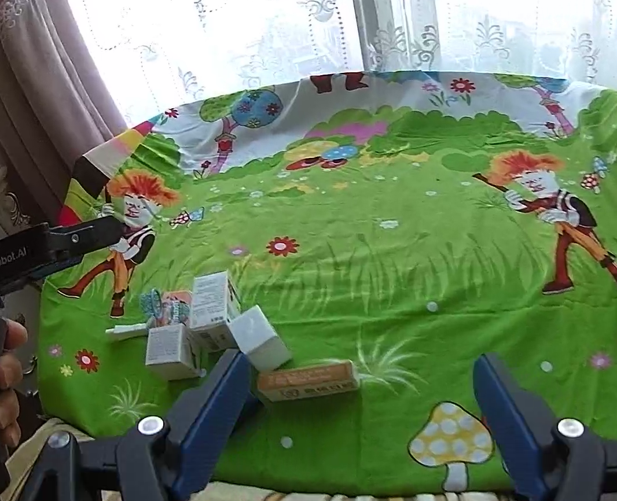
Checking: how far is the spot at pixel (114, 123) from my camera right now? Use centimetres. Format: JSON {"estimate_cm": 68.2}
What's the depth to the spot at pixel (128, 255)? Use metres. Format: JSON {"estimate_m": 0.489}
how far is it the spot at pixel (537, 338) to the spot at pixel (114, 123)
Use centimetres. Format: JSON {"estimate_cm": 85.2}
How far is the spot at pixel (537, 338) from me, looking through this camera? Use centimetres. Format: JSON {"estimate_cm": 26.1}
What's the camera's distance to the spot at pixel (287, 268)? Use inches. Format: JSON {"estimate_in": 15.7}
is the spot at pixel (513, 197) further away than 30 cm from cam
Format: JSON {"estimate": true}
